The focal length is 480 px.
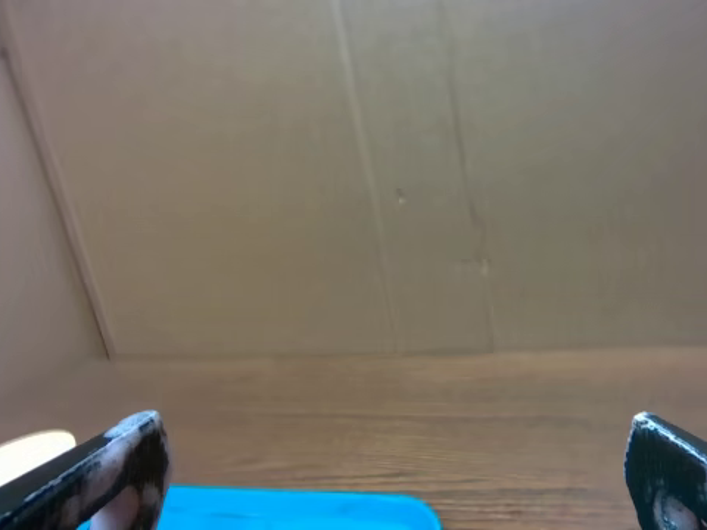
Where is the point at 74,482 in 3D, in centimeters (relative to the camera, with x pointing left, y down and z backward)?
(4.0, 3.1, -7.2)

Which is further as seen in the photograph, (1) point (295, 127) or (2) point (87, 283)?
(2) point (87, 283)

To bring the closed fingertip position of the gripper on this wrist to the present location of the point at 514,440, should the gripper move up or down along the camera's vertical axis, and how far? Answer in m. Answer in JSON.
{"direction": "down", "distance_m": 0.138}

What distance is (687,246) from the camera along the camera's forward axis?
1.676 ft

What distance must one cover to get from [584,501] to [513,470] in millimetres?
67

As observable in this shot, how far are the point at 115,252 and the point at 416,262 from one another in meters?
0.627

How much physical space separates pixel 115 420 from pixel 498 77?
71.9 cm

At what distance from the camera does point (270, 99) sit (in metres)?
0.716

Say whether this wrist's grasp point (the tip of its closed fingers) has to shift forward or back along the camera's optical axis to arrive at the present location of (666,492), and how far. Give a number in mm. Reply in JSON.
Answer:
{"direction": "back", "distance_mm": 17}

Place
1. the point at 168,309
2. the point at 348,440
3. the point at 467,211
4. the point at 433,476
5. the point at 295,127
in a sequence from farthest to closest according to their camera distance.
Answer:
the point at 168,309
the point at 295,127
the point at 467,211
the point at 348,440
the point at 433,476

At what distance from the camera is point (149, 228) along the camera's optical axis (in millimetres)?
909

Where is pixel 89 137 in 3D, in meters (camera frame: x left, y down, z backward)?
(0.485, -0.235, -0.918)

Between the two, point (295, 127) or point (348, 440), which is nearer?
point (348, 440)

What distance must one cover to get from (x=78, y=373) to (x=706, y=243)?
1.112 metres

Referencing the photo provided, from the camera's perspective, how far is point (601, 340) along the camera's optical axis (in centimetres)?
58.2

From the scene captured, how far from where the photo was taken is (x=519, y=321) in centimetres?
62.7

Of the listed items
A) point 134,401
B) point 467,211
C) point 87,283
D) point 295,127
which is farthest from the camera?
point 87,283

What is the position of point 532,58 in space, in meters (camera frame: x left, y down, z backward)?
(-0.209, -0.241, -0.536)

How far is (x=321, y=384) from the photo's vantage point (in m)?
0.688

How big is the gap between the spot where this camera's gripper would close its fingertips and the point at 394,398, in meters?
0.522

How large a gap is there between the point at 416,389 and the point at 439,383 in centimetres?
3.1

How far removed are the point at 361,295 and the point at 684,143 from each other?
46.0 centimetres

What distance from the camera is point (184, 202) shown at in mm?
850

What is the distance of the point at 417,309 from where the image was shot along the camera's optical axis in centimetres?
69.3

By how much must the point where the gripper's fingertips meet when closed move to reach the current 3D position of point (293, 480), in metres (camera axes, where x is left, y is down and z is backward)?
(0.067, 0.182, -0.391)

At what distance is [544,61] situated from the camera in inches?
20.92

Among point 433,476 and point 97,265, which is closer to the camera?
point 433,476
